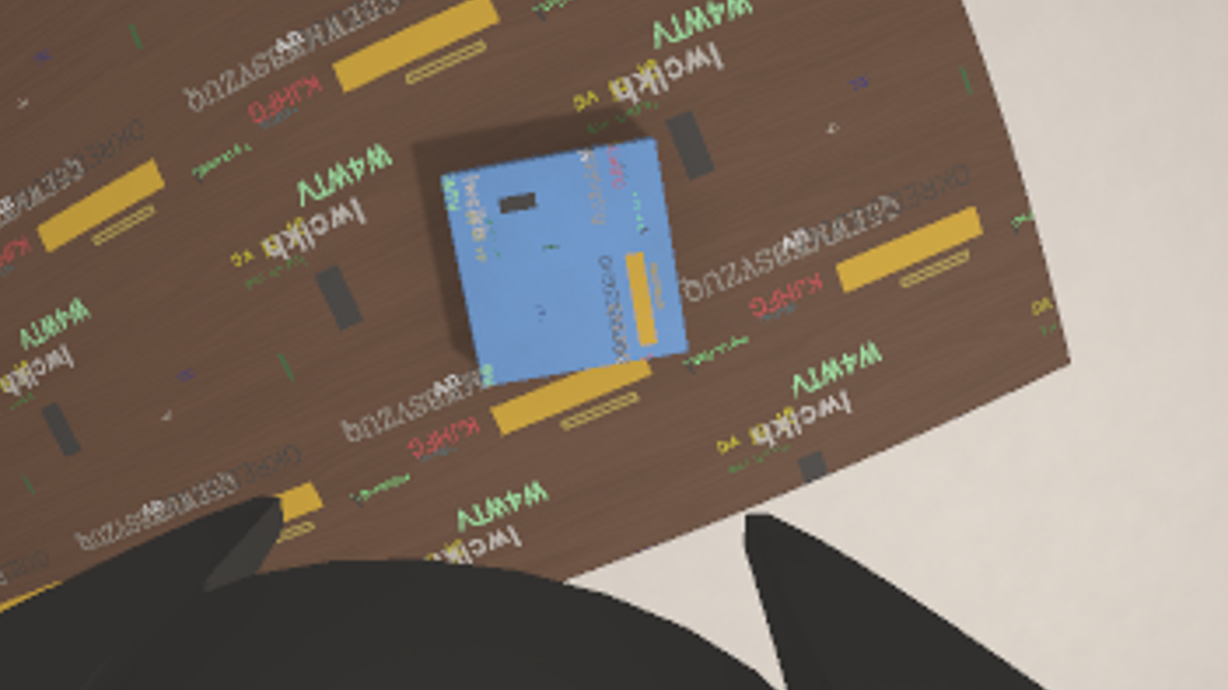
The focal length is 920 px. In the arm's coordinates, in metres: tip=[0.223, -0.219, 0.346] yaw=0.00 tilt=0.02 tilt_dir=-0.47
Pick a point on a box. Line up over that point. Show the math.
Box: at (565, 260)
Going straight down, the gripper lands at: (543, 251)
Error right in the image ≈ 0.011 m
Error up in the image ≈ -0.004 m
Image right, in the arm's axes = (cos(yaw), sin(yaw)) = (cos(0.00), sin(0.00)) = (1.000, 0.000)
Image up, in the arm's axes = (-sin(yaw), cos(yaw)) = (0.000, 1.000)
Move = error right × image right + error up × image up = 0.011 × (1.000, 0.000) + (-0.004) × (0.000, 1.000) = (0.011, -0.004) m
Goal = tip + move = (0.223, -0.219) + (0.011, -0.004) = (0.234, -0.223) m
Length of the move = √(0.011² + (-0.004)²) = 0.012 m
Already lined up (within 0.02 m)? 0.012 < 0.02, so yes
